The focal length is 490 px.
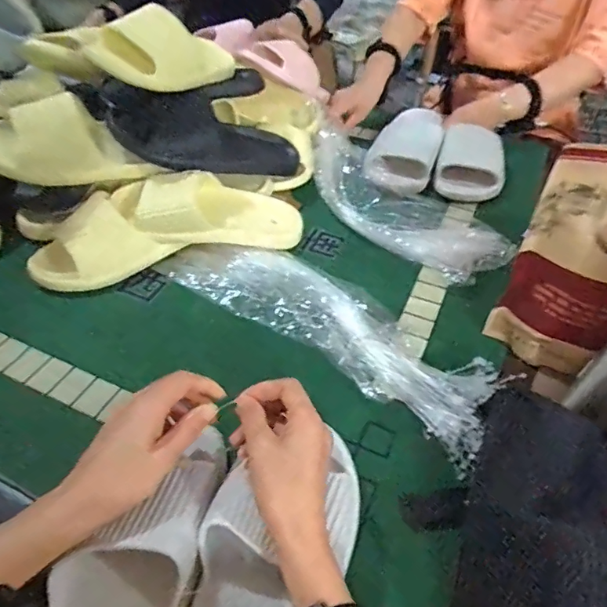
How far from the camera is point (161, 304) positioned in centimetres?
61.5

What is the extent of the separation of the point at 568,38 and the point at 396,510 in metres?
0.927

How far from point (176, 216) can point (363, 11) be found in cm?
210.8

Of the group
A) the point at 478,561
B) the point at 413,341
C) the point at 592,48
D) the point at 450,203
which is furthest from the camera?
the point at 592,48

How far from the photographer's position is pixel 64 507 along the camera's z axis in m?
0.334

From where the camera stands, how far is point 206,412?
393 mm

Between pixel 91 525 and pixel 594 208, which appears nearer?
pixel 91 525

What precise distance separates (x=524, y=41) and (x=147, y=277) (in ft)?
2.840

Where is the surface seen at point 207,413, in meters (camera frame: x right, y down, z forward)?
(-0.077, 0.088, 0.393)

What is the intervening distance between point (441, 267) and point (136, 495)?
443mm

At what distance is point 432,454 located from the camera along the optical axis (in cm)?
45.8

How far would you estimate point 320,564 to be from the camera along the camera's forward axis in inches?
14.05

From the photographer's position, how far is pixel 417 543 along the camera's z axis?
0.416m

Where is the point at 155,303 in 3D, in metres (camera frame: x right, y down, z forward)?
(-0.185, 0.000, 0.614)

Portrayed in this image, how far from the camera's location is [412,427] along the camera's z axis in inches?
18.78

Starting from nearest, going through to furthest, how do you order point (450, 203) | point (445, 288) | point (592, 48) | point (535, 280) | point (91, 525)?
point (91, 525) → point (535, 280) → point (445, 288) → point (450, 203) → point (592, 48)

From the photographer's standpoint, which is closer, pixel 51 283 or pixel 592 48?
pixel 51 283

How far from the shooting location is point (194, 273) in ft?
2.009

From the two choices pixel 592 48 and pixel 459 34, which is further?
pixel 459 34

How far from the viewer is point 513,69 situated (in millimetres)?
1008

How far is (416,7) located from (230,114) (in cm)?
48.4

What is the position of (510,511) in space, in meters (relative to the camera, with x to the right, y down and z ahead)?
(0.176, 0.177, 0.417)
